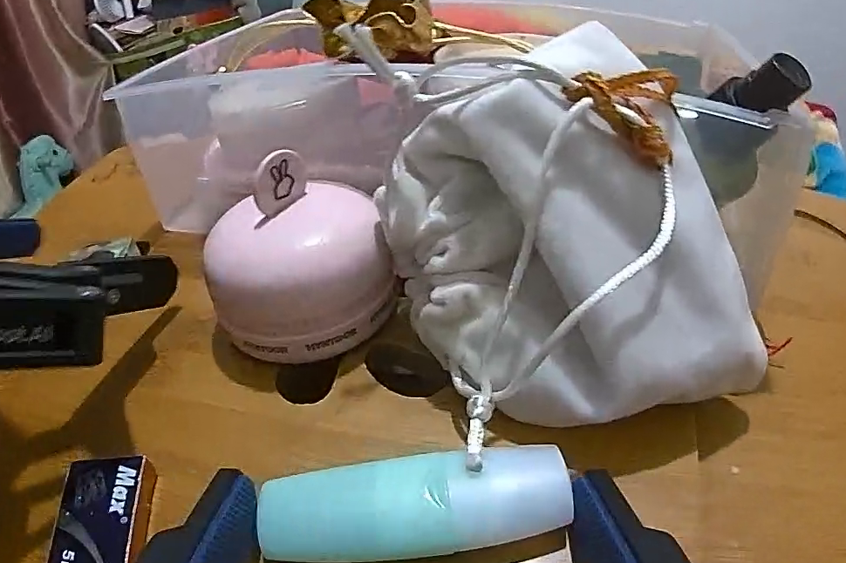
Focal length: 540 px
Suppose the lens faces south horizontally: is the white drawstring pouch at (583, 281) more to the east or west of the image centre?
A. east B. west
B. west
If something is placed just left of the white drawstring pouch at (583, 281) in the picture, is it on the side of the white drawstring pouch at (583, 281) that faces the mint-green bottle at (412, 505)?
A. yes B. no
A. yes
